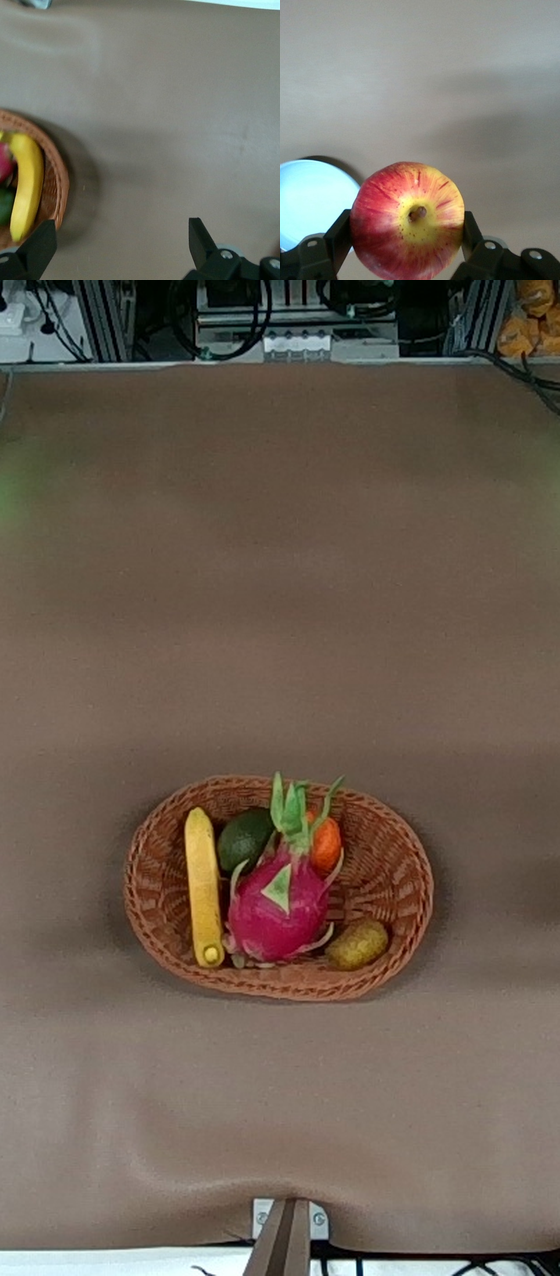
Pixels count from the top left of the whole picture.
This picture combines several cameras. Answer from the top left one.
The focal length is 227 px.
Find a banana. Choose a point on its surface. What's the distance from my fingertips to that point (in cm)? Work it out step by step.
Where the fingertips would meet: at (122, 223), depth ≈ 16.4 cm
Banana: at (27, 184), depth ≈ 38.5 cm
Forward = object depth - fingertip depth = 38.5 - 16.4 = 22.1 cm
Right of the fingertips ≈ -17.7 cm
Down from the fingertips ≈ 1.5 cm
Distance = sqrt(forward^2 + right^2 + down^2) = sqrt(22.1^2 + (-17.7)^2 + 1.5^2) = 28.4 cm
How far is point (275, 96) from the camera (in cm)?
36.9
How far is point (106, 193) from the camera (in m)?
0.42
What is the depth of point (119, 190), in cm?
41.7
